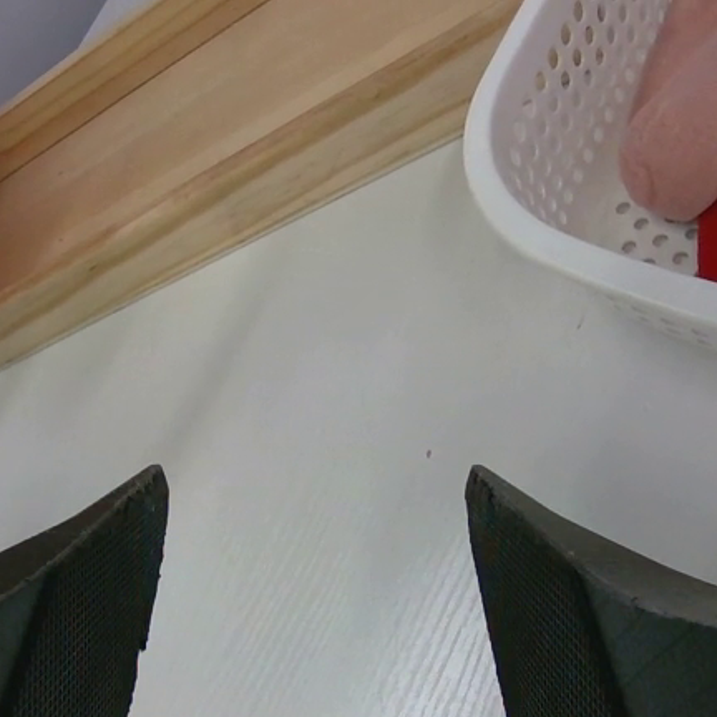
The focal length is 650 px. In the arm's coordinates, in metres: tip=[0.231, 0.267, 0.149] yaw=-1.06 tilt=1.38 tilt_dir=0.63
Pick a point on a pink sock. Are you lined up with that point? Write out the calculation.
Pink sock: at (687, 128)
Spot straight below the gripper: (493, 587)
Gap right in the image: about 0.107 m
Gap up in the image: about 0.143 m
Image right, in the arm's axes = (cos(yaw), sin(yaw)) = (cos(-1.06), sin(-1.06)) = (0.489, -0.872)
Image up, in the arm's axes = (-sin(yaw), cos(yaw)) = (0.872, 0.489)
Move = gap right * image right + gap up * image up = 0.107 * (0.489, -0.872) + 0.143 * (0.872, 0.489) = (0.177, -0.023) m
New position = tip + move = (0.231, 0.267) + (0.177, -0.023) = (0.408, 0.244) m
Distance to move = sqrt(0.177^2 + (-0.023)^2) = 0.178 m
Lined up (within 0.02 m)? 0.178 >= 0.02, so no
